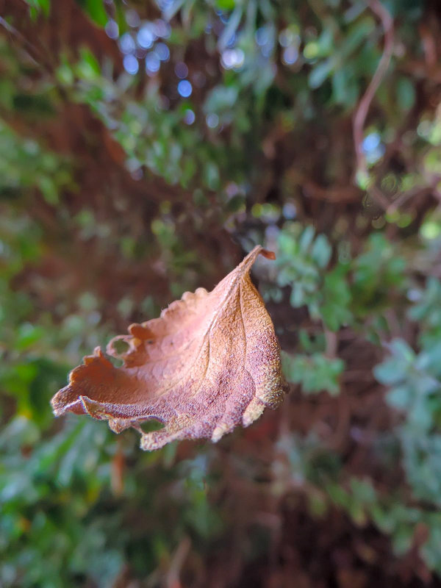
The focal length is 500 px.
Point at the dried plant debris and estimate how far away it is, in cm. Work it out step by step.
Pixel: (186, 367)
Edge pixels: (58, 415), (272, 327)
Span in the image = √((272 − 58)² + (415 − 327)²) = 231 px
Actual span ≈ 4.0 cm
Depth = focal length × actual span / span in the image = 500 × 4.0 / 231 = 8.7 cm
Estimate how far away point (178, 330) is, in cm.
9.7
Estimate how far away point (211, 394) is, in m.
0.084
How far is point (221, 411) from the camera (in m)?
0.085
